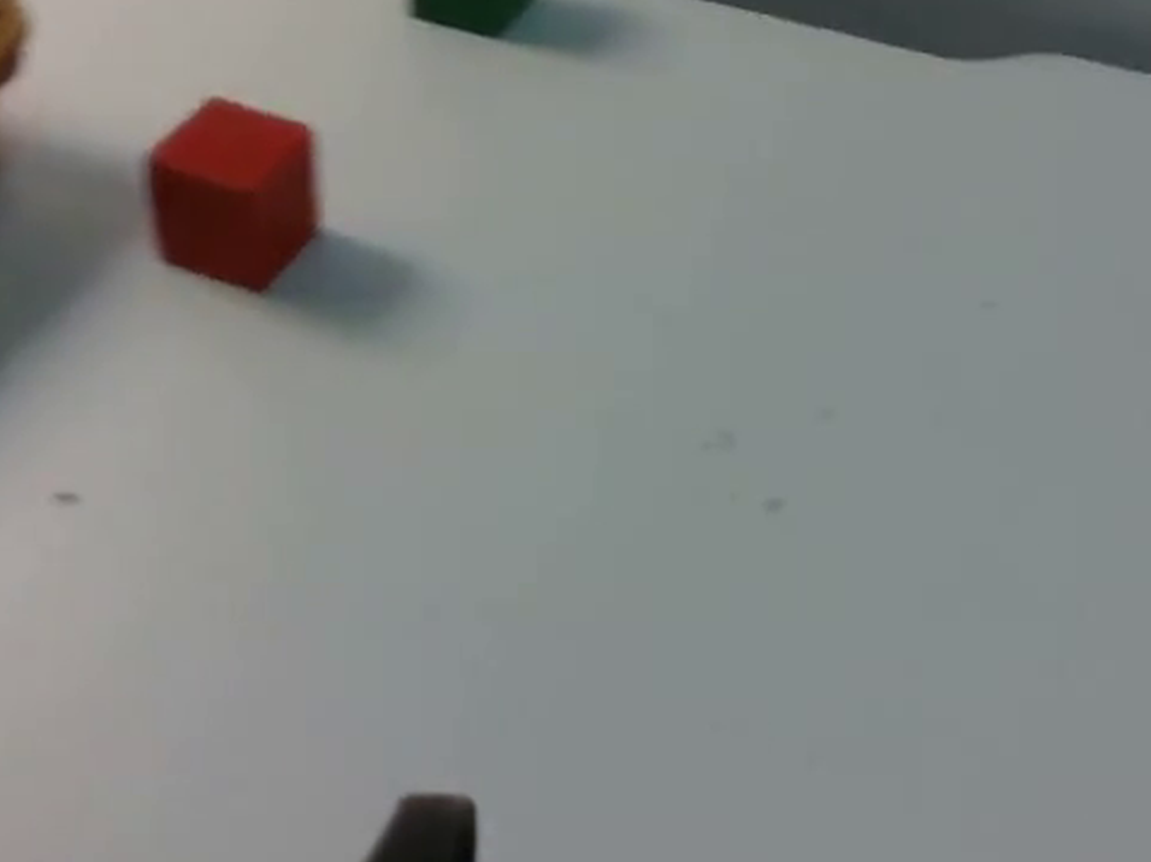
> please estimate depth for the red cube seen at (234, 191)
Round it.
About 57 cm from the camera.
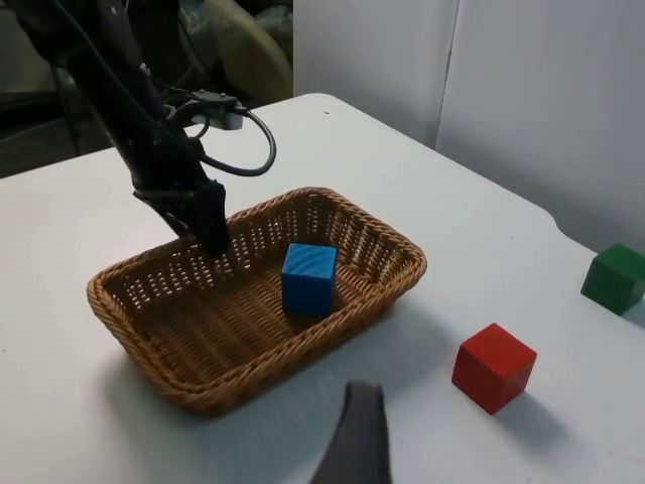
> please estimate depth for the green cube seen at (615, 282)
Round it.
About 66 cm from the camera.
